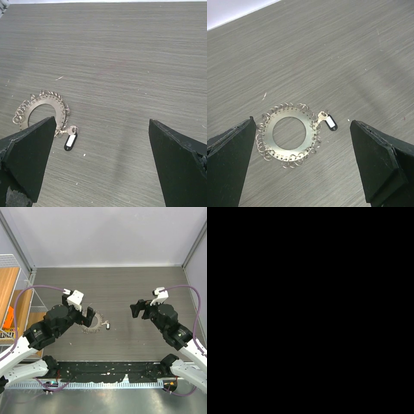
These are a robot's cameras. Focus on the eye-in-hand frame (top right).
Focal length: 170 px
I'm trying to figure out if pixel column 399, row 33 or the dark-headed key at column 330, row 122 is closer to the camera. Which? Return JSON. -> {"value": "dark-headed key at column 330, row 122"}
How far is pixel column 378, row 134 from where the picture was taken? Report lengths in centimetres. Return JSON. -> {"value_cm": 10.5}
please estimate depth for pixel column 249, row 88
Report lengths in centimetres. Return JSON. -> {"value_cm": 48.3}
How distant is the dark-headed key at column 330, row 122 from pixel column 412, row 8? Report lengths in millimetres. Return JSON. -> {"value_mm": 549}
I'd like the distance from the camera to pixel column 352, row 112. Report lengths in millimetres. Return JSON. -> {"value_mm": 457}
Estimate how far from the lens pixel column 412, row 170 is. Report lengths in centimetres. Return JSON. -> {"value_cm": 6.7}
